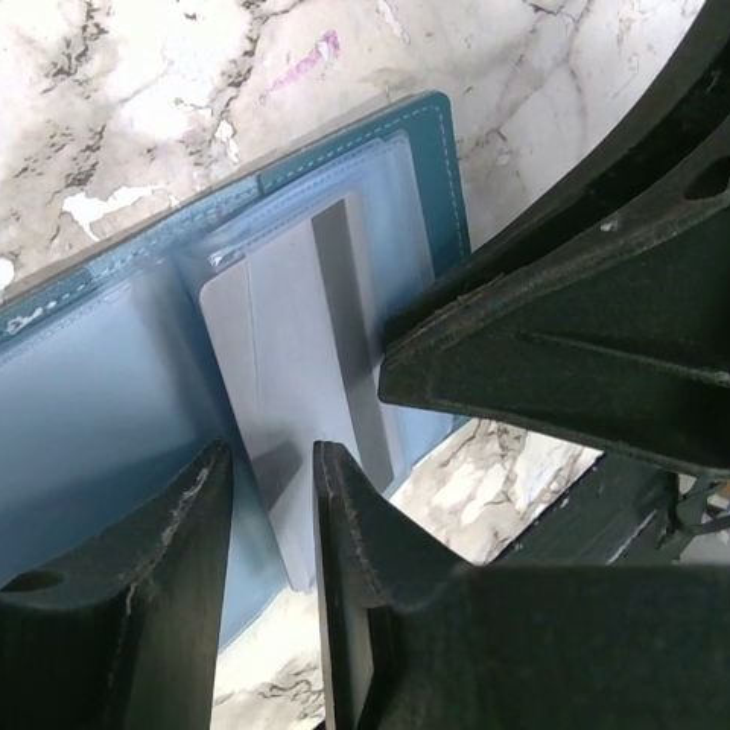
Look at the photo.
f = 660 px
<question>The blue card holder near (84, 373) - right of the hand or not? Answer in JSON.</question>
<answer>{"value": false}</answer>
